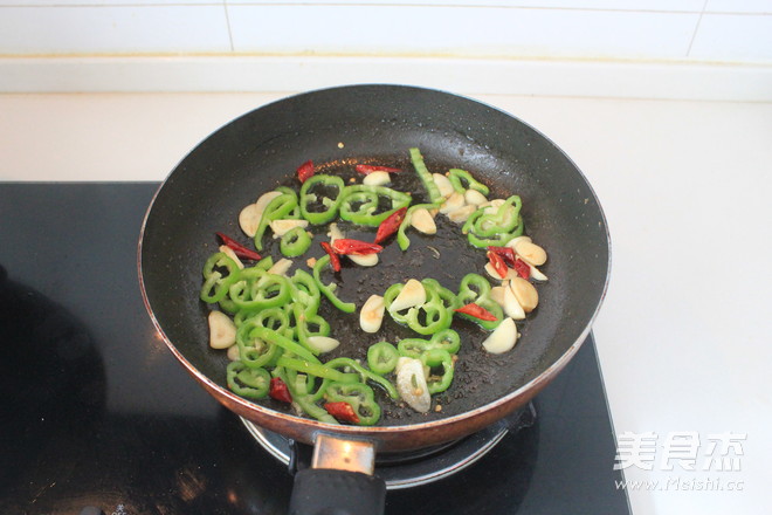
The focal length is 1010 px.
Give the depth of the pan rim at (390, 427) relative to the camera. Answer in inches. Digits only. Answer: 19.9
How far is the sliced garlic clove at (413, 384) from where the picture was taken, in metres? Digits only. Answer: 0.594
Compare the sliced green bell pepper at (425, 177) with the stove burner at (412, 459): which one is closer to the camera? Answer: stove burner
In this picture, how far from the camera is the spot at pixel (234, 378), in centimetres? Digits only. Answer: 59.3
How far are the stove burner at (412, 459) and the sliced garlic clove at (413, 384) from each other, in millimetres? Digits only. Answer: 44
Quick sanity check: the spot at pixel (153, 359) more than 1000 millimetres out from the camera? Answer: Nope
